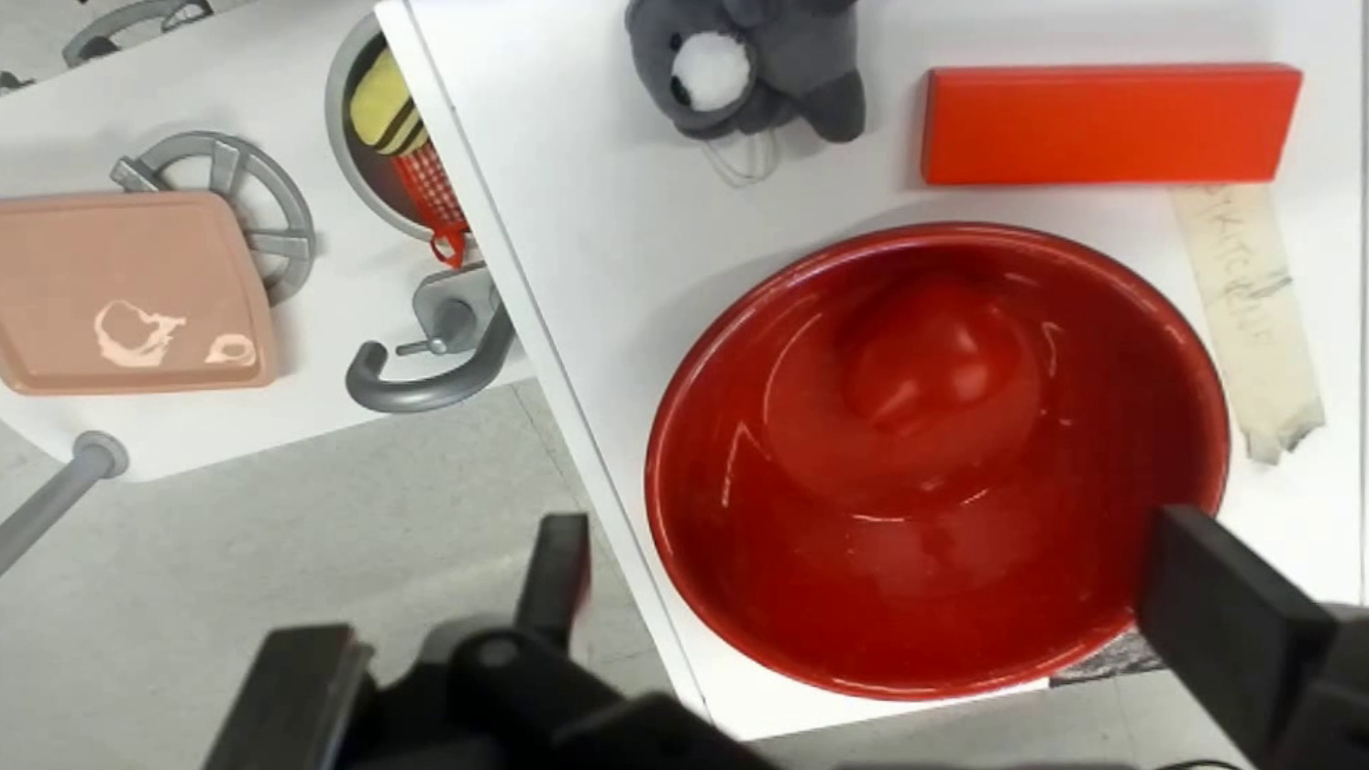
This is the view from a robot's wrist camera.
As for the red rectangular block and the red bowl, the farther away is the red bowl.
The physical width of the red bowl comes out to 0.156 meters.
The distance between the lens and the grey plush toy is 0.244 meters.
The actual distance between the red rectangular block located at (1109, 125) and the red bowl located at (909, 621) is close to 0.158 meters.
